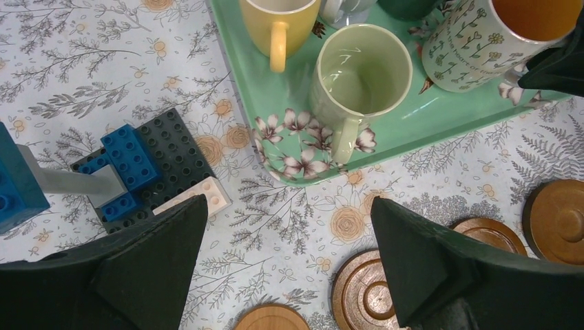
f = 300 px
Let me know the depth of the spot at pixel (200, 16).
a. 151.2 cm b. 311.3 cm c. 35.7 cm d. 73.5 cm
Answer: c
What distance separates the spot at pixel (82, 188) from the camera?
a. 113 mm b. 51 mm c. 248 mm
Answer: c
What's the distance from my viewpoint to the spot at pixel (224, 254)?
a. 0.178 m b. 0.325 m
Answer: b
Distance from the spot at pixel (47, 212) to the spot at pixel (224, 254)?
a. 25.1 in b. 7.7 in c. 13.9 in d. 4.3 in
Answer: b
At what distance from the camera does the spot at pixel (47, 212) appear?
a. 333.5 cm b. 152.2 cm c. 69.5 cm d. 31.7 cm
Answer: d
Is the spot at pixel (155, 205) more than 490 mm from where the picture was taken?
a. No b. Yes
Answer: a
